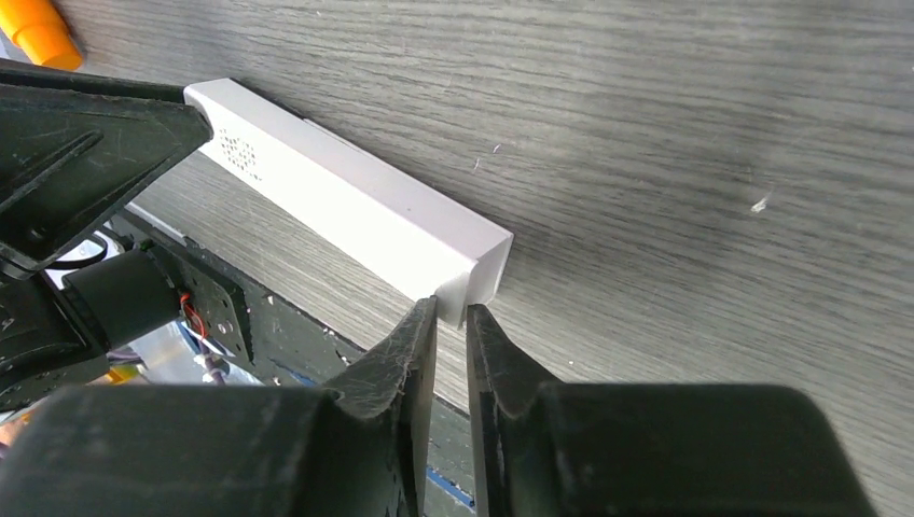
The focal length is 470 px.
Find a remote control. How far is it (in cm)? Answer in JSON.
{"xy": [346, 206], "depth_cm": 15.7}
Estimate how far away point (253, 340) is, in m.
0.330
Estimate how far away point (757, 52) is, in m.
0.093
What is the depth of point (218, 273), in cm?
31.8
